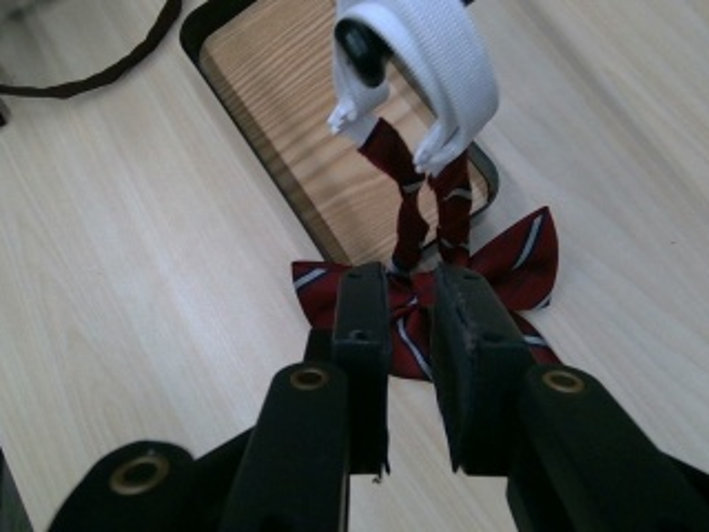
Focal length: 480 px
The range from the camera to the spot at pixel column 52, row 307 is 30.2 centimeters.
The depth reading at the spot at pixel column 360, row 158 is 27.7 centimeters.
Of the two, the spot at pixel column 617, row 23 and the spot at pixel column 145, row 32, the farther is the spot at pixel column 145, row 32.
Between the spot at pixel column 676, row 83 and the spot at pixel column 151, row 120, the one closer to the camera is the spot at pixel column 676, row 83.
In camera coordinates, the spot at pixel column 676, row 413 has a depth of 24.1 centimeters.
